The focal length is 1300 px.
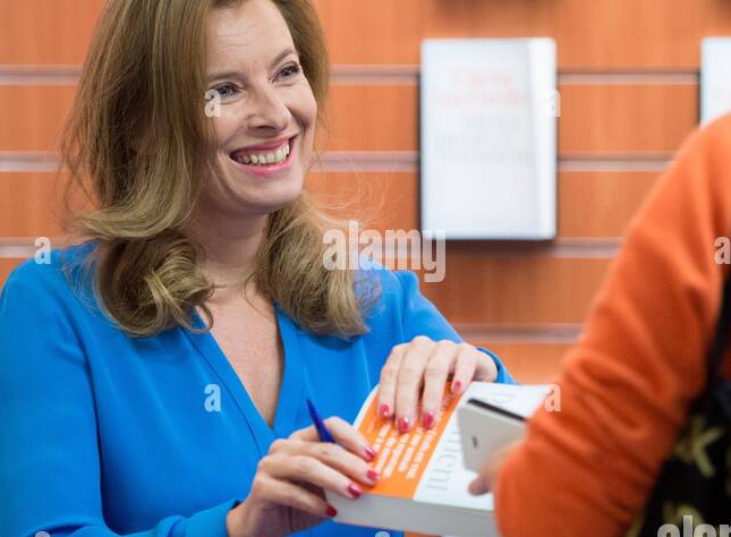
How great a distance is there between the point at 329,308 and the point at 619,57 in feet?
6.25

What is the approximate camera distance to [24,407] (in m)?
1.80

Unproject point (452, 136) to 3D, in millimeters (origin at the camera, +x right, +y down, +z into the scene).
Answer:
(245, -370, 3665)

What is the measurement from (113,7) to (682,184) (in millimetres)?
1297

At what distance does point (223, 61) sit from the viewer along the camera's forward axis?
2.05m

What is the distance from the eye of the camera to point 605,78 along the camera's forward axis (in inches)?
147

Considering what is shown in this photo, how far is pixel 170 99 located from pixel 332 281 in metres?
0.40

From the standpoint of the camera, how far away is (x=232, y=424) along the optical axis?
194 cm

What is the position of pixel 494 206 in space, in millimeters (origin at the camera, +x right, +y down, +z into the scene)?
(363, -173, 3658)

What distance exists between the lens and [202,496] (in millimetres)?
1873

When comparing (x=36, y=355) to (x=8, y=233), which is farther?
(x=8, y=233)

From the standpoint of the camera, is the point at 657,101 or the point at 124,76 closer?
the point at 124,76

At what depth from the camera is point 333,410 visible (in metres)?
2.05

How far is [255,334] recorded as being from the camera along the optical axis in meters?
2.08

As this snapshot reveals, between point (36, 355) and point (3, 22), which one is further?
point (3, 22)

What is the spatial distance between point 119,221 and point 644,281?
1.18 meters

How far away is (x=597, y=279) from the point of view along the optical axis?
12.2 ft

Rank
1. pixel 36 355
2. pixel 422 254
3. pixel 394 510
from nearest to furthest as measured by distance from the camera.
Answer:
pixel 394 510 < pixel 36 355 < pixel 422 254

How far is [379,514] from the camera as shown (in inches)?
57.0

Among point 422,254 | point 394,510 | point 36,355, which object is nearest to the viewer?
point 394,510

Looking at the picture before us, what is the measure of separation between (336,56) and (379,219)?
19.1 inches

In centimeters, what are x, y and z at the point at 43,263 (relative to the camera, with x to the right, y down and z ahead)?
(-48, -1, 196)

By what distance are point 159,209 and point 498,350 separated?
1900 millimetres
